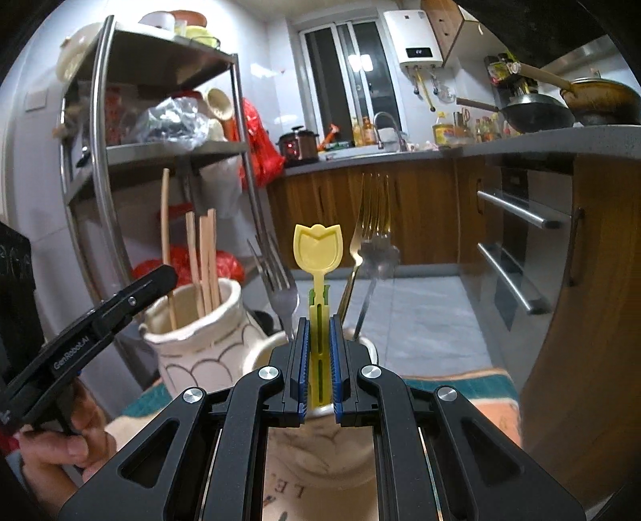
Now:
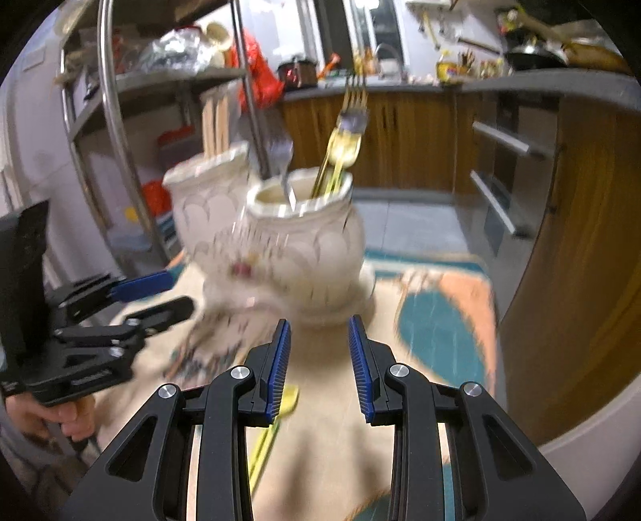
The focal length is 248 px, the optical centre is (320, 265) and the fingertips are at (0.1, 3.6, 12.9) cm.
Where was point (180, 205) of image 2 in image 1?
[163, 365]
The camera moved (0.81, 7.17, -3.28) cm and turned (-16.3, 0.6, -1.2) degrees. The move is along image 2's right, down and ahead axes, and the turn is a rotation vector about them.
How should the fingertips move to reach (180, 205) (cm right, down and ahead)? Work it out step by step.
In image 1: (163, 365)
Lens distortion: too large to triangulate
Depth ≈ 17.2 cm
Right of the camera ≈ -11.3 cm
Down from the camera ≈ -4.8 cm
From the fingertips = (right, down, depth) − fingertips = (-11.3, -4.8, 17.2) − (0.1, 3.6, 12.9) = (-11.4, -8.4, 4.3) cm
Between the fingers? no
